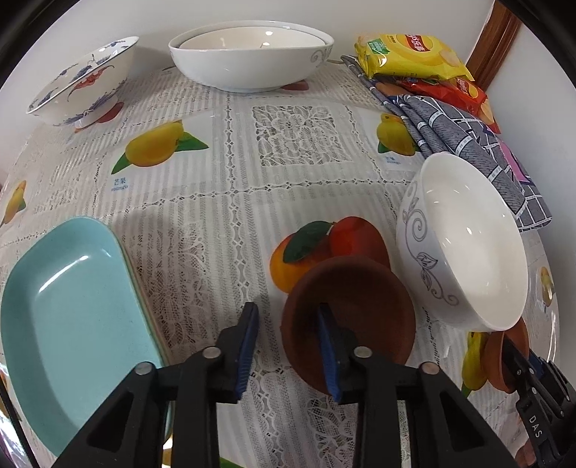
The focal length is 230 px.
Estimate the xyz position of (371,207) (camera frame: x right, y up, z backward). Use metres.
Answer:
(0.064, 0.021, -0.168)

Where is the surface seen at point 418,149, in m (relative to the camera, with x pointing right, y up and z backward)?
(0.149, 0.099, -0.220)

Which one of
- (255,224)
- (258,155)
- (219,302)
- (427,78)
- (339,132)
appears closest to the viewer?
(219,302)

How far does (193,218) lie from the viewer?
0.145 m

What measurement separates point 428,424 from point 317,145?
0.202 m

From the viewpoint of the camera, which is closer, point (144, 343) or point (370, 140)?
point (144, 343)

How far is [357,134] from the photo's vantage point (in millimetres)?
207

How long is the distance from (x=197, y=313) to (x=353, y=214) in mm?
124

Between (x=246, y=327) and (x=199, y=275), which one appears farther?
(x=199, y=275)

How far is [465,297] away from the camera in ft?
0.258

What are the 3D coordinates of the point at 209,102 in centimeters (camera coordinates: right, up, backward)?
(-8.4, 14.4, -20.9)

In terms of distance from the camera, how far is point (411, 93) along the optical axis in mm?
287

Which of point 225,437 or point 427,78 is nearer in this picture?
point 225,437

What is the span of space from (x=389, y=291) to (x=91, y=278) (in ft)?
0.590

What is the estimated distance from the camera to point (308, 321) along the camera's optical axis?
0.359ft

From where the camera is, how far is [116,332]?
96mm

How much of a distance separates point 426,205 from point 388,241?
0.205 ft

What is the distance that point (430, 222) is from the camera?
0.304ft

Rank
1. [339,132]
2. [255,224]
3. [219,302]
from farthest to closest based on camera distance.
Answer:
[339,132] → [255,224] → [219,302]

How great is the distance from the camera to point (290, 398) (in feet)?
0.341

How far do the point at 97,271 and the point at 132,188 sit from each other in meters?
0.075

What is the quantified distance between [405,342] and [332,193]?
0.375 ft

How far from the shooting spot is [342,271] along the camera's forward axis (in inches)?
4.51
